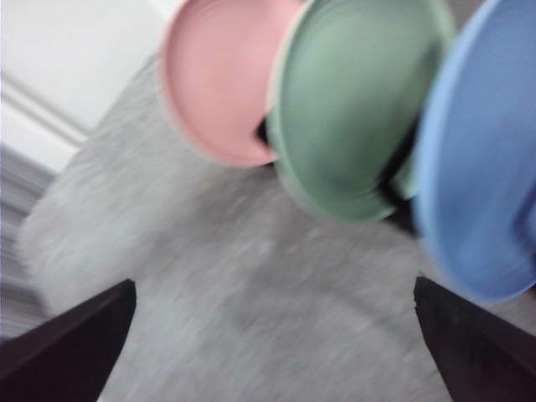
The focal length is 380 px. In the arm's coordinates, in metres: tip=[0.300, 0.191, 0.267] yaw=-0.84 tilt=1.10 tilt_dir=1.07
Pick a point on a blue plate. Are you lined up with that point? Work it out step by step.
Blue plate: pixel (475, 161)
Going straight down, the gripper lands at: (443, 396)
Error right in the image ≈ 0.072 m
Error up in the image ≈ 0.110 m
Image right, in the arm's axes = (cos(yaw), sin(yaw)) = (cos(-0.84), sin(-0.84)) = (0.667, -0.745)
Image up, in the arm's axes = (-sin(yaw), cos(yaw)) = (0.745, 0.667)
Move = error right × image right + error up × image up = 0.072 × (0.667, -0.745) + 0.110 × (0.745, 0.667) = (0.130, 0.020) m
New position = tip + move = (0.300, 0.191) + (0.130, 0.020) = (0.430, 0.211) m
Length of the move = √(0.130² + 0.020²) = 0.132 m
Lined up (within 0.02 m)? 0.132 ≥ 0.02, so no
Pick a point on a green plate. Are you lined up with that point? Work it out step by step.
Green plate: pixel (360, 60)
Going straight down, the gripper lands at: (443, 396)
Error right in the image ≈ 0.021 m (measured in the arm's xy plane; from this camera angle, the point appears left of the landing spot)
Error up in the image ≈ 0.231 m
Image right, in the arm's axes = (cos(yaw), sin(yaw)) = (cos(-0.84), sin(-0.84)) = (0.667, -0.745)
Image up, in the arm's axes = (-sin(yaw), cos(yaw)) = (0.745, 0.667)
Move = error right × image right + error up × image up = 0.021 × (0.667, -0.745) + 0.231 × (0.745, 0.667) = (0.186, 0.138) m
New position = tip + move = (0.300, 0.191) + (0.186, 0.138) = (0.486, 0.329) m
Length of the move = √(0.186² + 0.138²) = 0.232 m
Lined up (within 0.02 m)? 0.232 ≥ 0.02, so no
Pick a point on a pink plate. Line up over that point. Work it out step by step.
Pink plate: pixel (222, 43)
Going straight down, the gripper lands at: (443, 396)
Error right in the image ≈ -0.119 m
Error up in the image ≈ 0.344 m
Image right, in the arm's axes = (cos(yaw), sin(yaw)) = (cos(-0.84), sin(-0.84)) = (0.667, -0.745)
Image up, in the arm's axes = (-sin(yaw), cos(yaw)) = (0.745, 0.667)
Move = error right × image right + error up × image up = -0.119 × (0.667, -0.745) + 0.344 × (0.745, 0.667) = (0.177, 0.318) m
New position = tip + move = (0.300, 0.191) + (0.177, 0.318) = (0.477, 0.509) m
Length of the move = √(0.177² + 0.318²) = 0.364 m
Lined up before moving (within 0.02 m)? 0.364 ≥ 0.02, so no
